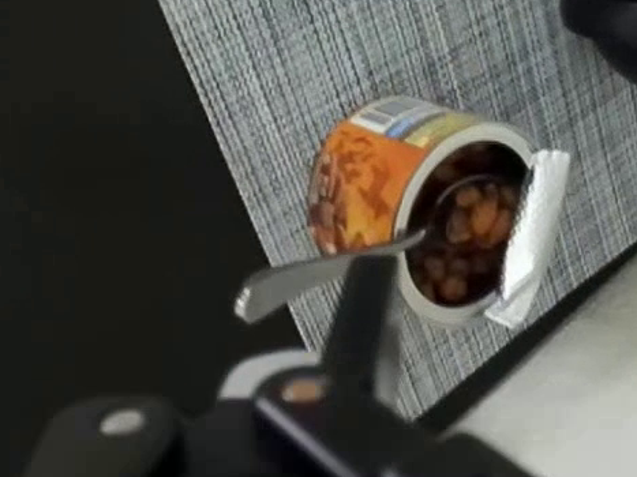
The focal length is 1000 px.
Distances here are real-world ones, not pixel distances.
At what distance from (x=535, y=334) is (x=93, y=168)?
271 mm

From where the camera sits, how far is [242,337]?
428 millimetres

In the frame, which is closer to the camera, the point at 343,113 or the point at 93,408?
the point at 93,408

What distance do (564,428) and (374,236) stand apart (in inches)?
7.10

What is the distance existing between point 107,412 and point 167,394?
0.310 metres

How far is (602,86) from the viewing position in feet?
1.655

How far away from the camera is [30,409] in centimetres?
38.5

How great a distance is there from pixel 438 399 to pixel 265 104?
0.191 metres

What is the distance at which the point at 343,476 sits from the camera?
0.327 ft

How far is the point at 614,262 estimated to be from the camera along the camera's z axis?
0.572m

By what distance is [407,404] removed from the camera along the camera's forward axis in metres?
0.496

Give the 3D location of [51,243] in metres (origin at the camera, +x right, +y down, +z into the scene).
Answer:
(-0.092, 0.001, 0.370)

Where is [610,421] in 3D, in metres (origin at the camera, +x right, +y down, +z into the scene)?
(0.146, 0.092, 0.490)

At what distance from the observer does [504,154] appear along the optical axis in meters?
0.410

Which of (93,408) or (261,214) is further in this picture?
(261,214)

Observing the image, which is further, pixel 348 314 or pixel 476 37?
pixel 476 37

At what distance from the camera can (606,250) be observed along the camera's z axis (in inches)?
21.40

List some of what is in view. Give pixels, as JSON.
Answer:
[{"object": "metal spoon", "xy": [303, 281]}]
